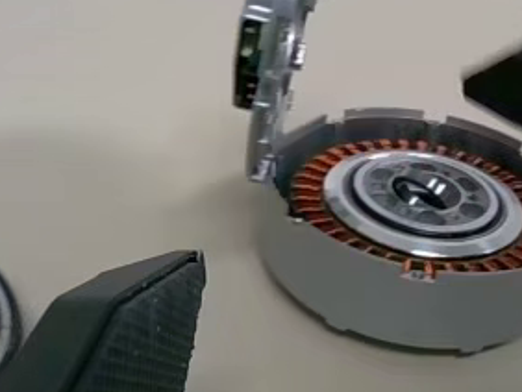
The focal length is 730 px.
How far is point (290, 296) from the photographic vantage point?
0.201 meters

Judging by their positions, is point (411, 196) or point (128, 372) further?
point (411, 196)

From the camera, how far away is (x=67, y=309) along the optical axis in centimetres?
7.8

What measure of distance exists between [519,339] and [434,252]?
1.47 inches

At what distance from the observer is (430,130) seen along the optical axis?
9.40 inches

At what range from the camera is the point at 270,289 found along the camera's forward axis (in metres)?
0.204

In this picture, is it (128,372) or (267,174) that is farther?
(267,174)

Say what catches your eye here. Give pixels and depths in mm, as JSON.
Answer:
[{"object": "housing", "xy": [424, 231], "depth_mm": 188}]

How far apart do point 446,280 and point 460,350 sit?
0.025m

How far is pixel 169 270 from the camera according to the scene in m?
0.095

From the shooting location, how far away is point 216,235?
0.737 ft

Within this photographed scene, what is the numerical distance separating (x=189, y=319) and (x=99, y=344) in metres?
0.029

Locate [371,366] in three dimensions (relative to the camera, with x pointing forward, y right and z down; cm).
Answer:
(17.9, 2.8, 4.3)

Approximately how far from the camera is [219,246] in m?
0.220

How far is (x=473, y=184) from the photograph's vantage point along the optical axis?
211 millimetres

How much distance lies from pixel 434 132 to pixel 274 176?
0.223 ft

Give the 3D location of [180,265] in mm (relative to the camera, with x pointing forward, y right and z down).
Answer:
(99, -10, 9)
